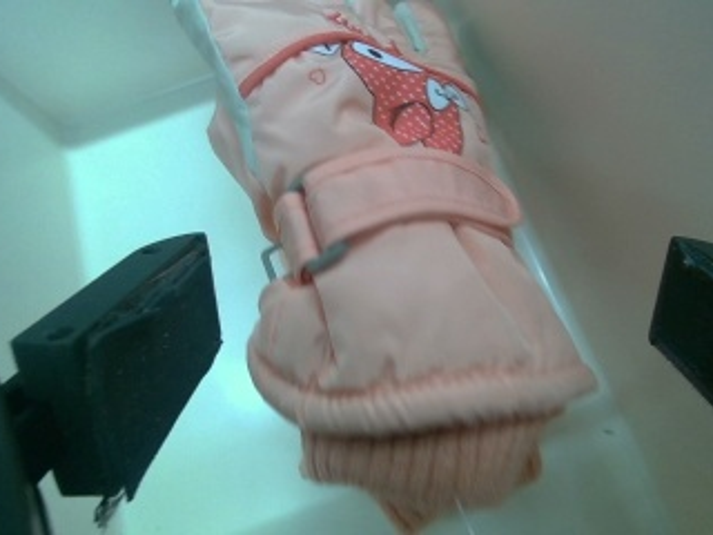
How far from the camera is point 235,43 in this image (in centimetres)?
13.6

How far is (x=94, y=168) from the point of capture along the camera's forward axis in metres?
0.253

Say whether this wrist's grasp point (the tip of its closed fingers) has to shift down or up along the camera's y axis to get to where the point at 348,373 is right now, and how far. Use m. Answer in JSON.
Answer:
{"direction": "down", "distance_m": 0.021}

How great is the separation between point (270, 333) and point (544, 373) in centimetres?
6.6

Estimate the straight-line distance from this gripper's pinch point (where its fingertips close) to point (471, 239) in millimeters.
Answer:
15

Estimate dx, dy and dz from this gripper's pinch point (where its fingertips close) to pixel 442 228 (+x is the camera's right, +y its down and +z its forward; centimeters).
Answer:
(0.0, -1.2, 0.6)

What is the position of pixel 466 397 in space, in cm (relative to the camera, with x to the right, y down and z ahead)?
(2.4, 2.8, 10.2)

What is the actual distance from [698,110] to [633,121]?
2.4 centimetres

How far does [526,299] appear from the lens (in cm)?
11.9

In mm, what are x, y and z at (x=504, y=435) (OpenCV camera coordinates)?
(34, 39, 108)

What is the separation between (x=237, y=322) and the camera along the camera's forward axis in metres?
0.219

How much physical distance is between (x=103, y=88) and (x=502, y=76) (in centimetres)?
19.4

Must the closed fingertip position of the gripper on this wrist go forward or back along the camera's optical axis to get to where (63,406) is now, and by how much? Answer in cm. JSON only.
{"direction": "back", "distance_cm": 4.7}

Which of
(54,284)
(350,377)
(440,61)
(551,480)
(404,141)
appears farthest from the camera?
(54,284)

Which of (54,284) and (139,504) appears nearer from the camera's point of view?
(139,504)

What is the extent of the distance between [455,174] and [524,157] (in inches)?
3.92

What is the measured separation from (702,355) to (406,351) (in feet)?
0.184

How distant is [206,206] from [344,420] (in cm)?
16.1

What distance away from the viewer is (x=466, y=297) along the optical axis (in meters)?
0.110

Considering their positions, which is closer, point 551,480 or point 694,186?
point 694,186

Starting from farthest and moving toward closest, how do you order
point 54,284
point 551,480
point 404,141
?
point 54,284, point 551,480, point 404,141

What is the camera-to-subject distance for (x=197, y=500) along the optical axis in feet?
0.652

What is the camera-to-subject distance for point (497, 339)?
4.27 inches

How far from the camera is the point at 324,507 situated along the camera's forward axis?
191mm

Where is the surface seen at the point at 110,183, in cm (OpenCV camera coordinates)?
(-12.0, -4.1, 24.9)

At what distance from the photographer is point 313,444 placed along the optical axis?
0.116m

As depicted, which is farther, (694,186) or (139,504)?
(139,504)
